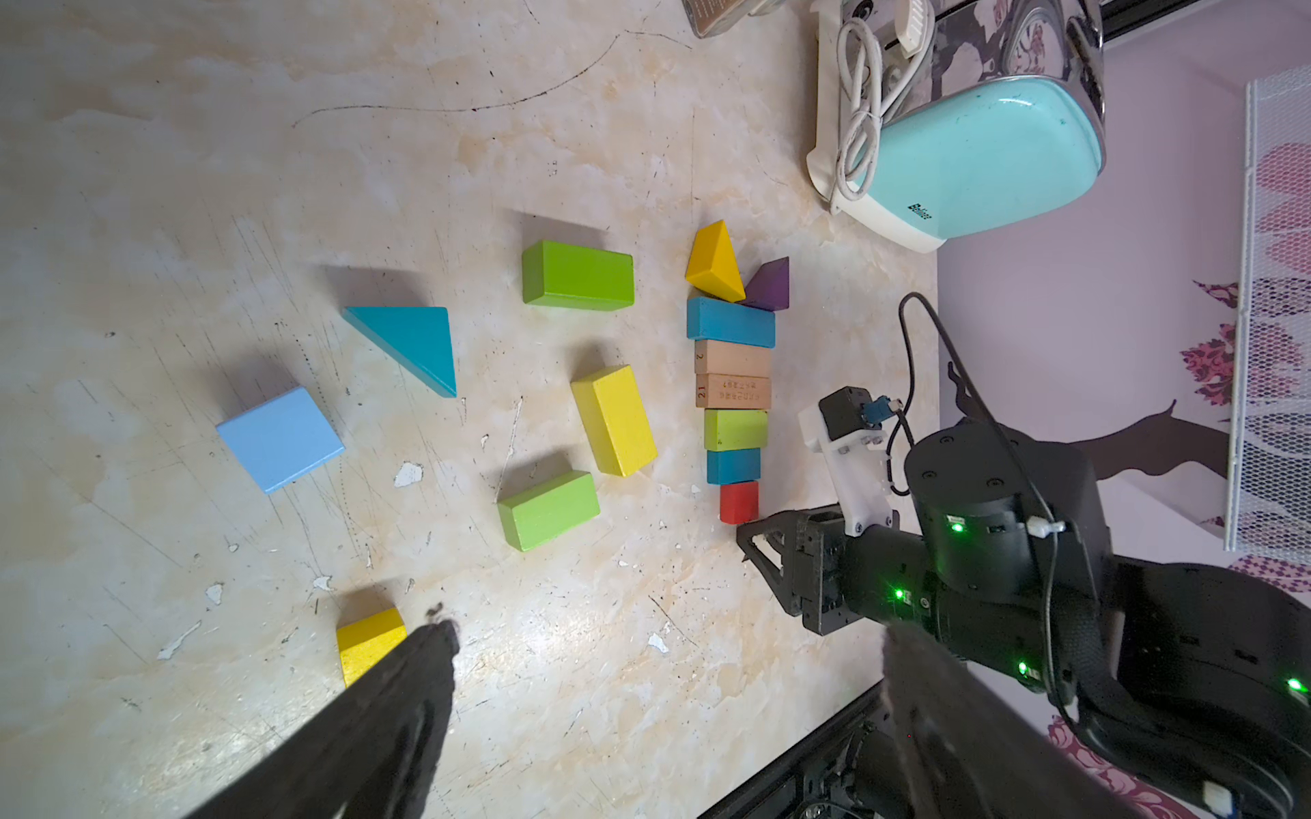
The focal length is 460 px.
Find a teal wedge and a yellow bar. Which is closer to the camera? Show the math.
Teal wedge: pixel (416, 345), depth ≈ 20.9 cm
Yellow bar: pixel (612, 418), depth ≈ 27.5 cm
Comparison: 20.9 < 27.5
Closer: teal wedge
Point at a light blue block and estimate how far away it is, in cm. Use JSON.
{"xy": [280, 439], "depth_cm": 17.8}
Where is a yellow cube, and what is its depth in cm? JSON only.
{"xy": [369, 639], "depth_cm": 20.1}
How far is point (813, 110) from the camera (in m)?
0.47
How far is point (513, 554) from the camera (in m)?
0.27
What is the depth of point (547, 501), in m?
0.25
